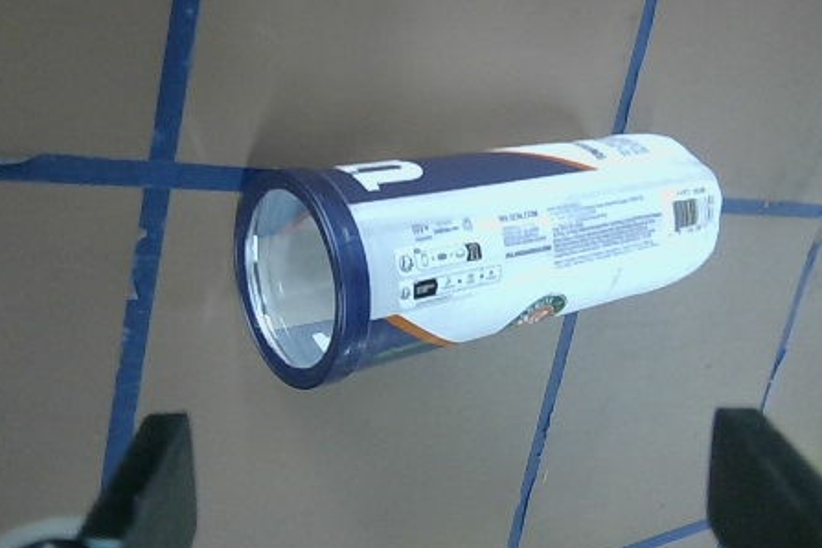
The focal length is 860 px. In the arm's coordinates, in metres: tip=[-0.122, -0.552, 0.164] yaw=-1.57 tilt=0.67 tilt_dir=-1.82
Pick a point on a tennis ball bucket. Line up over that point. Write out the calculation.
Tennis ball bucket: at (366, 262)
Where the gripper would land: (117, 188)
Error right in the picture: about 0.053 m
Error up in the picture: about -0.017 m
Picture right, in the arm's axes = (cos(yaw), sin(yaw)) = (cos(-1.57), sin(-1.57)) = (0.001, -1.000)
Picture up, in the arm's axes = (-sin(yaw), cos(yaw)) = (1.000, 0.001)
Move = error right * picture right + error up * picture up = 0.053 * (0.001, -1.000) + (-0.017) * (1.000, 0.001) = (-0.017, -0.053) m
Target = tip + move = (-0.122, -0.552) + (-0.017, -0.053) = (-0.139, -0.605) m
Distance to move = sqrt((-0.017)^2 + (-0.053)^2) = 0.056 m
Lined up already (within 0.02 m)? 0.056 >= 0.02, so no
